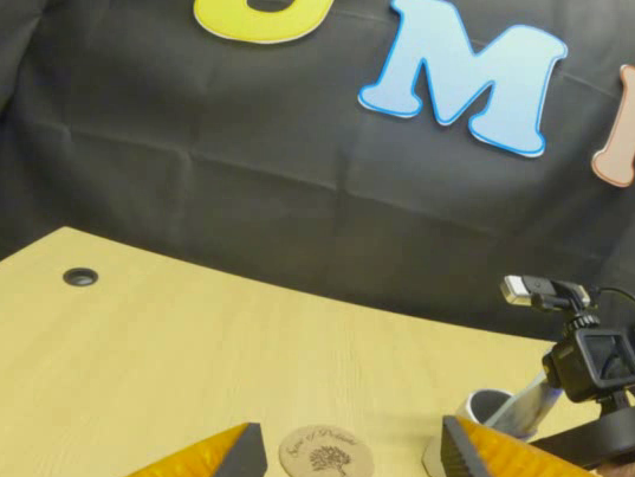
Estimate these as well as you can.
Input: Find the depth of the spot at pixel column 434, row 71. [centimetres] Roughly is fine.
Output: The camera is 71 cm from the spot at pixel column 434, row 71.
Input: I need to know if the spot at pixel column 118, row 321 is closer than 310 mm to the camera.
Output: No
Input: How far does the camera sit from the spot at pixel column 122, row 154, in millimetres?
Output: Around 781 mm.
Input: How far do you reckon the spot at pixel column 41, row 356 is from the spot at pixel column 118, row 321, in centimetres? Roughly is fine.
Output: roughly 14 cm
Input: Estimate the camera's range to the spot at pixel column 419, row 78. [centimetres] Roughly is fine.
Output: I'd say 72 cm.
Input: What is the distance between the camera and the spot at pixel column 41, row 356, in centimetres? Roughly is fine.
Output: Somewhere near 34 cm.
